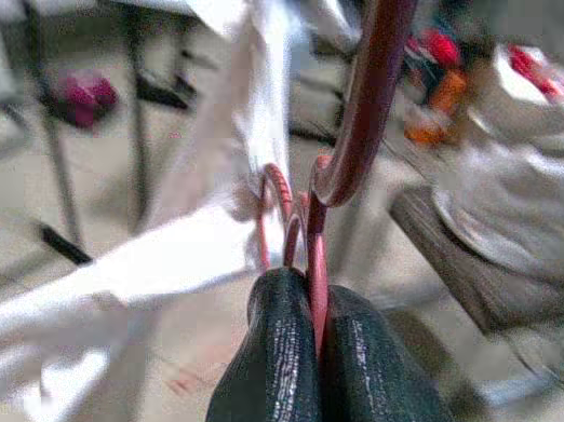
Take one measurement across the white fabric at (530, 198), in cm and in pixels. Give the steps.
True span ≈ 29.5 cm
Endpoints: (514, 269), (552, 102)
Span in the image = √((552 − 514)² + (269 − 102)²) = 171 px
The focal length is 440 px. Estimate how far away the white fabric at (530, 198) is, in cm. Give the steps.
Depth = focal length × true span ÷ span in the image = 440 × 29.5 ÷ 171 = 75.9 cm
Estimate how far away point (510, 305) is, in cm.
77.8
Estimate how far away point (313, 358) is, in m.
0.070
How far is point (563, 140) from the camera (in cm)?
67.3
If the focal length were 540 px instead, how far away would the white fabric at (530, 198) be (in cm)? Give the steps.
Depth = focal length × true span ÷ span in the image = 540 × 29.5 ÷ 171 = 93.2 cm
